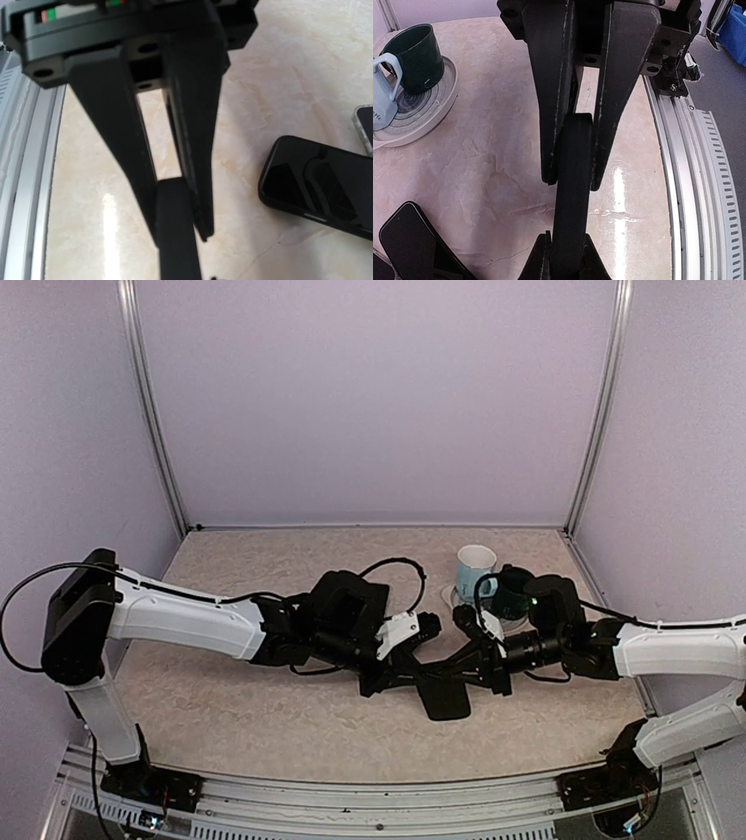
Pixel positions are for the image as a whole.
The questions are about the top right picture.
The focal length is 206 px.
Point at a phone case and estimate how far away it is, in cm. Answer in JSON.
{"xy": [571, 221], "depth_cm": 6.9}
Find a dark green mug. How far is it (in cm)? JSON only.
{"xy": [416, 55], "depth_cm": 21.9}
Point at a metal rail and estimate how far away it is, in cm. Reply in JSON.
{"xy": [687, 163], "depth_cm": 24.8}
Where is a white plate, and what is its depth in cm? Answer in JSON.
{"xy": [428, 111], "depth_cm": 25.9}
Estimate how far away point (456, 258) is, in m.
0.17
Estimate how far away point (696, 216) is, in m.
0.21
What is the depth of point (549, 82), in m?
0.08
